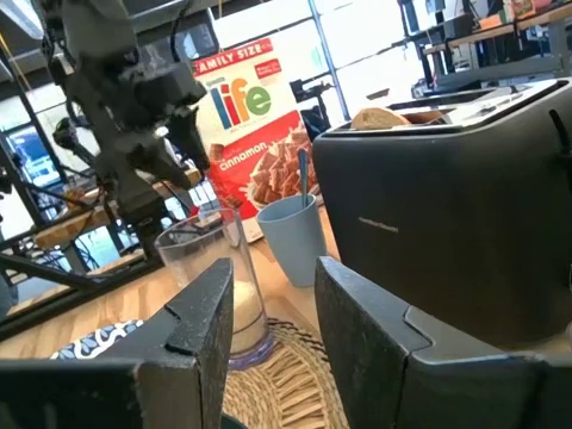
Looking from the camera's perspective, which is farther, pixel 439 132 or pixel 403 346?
pixel 439 132

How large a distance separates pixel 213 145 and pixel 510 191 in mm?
479

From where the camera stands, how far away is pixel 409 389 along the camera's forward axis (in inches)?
2.62

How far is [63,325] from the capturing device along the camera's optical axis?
0.63 metres

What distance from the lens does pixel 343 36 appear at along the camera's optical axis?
4174 mm

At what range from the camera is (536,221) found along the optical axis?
0.27 m

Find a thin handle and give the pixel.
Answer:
(304, 179)

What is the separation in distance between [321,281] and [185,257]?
0.25 meters

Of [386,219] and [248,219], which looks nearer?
[386,219]

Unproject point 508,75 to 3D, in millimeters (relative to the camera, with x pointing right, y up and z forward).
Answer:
(1731, 1091, 3213)

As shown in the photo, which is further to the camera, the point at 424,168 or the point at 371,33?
the point at 371,33

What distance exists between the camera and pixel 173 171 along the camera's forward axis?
0.43m

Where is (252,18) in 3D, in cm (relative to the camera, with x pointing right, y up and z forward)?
(-36.0, 202.7, 397.5)

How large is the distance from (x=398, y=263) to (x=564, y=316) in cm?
12.0

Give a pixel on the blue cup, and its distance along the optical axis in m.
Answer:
[286, 232], 0.461 m

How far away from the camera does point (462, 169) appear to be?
258 millimetres

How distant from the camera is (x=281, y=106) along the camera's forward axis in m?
0.71

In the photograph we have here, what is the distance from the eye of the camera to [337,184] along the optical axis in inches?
15.19

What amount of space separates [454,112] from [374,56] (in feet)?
14.24
